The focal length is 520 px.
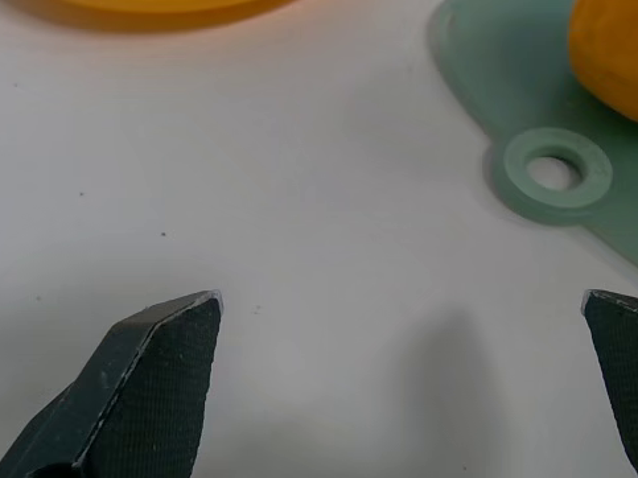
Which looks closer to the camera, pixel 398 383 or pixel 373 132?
pixel 398 383

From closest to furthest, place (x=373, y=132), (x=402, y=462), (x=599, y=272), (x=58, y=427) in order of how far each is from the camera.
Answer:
1. (x=58, y=427)
2. (x=402, y=462)
3. (x=599, y=272)
4. (x=373, y=132)

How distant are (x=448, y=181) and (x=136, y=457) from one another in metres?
0.13

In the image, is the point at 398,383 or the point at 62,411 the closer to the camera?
the point at 62,411

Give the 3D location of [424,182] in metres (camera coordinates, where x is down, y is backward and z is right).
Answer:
(-0.018, -0.169, 0.034)

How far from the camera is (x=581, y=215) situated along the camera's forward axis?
0.15 metres

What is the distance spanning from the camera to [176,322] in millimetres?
83

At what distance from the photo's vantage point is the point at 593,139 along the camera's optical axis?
6.84 inches

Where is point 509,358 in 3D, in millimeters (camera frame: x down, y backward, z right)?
(31, -129, 49)

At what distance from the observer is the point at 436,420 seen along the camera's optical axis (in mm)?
122

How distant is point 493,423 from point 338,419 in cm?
3.7

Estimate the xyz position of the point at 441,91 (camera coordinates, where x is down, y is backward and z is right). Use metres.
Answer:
(-0.055, -0.195, 0.046)

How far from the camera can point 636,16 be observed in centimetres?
14.5

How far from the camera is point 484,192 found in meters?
0.17

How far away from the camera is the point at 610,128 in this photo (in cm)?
17.6

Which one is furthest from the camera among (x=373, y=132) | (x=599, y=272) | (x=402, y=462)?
(x=373, y=132)

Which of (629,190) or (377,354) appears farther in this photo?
(629,190)

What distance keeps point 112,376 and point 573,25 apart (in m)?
0.17

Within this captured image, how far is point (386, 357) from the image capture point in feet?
0.43

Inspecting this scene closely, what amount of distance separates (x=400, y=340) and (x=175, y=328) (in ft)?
0.23

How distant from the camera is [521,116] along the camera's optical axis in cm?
18.2

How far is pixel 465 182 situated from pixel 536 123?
0.128ft

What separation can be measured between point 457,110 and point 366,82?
0.121 feet
